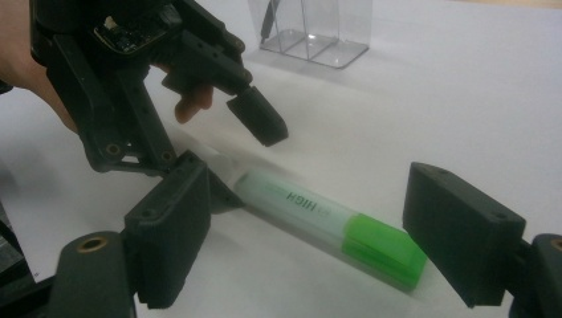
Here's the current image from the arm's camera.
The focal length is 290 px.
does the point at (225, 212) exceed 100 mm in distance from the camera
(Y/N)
Y
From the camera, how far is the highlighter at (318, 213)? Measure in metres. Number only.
0.166
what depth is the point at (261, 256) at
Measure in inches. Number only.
6.7
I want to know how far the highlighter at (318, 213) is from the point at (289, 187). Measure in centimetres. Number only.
2.7
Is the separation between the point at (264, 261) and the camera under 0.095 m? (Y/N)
N
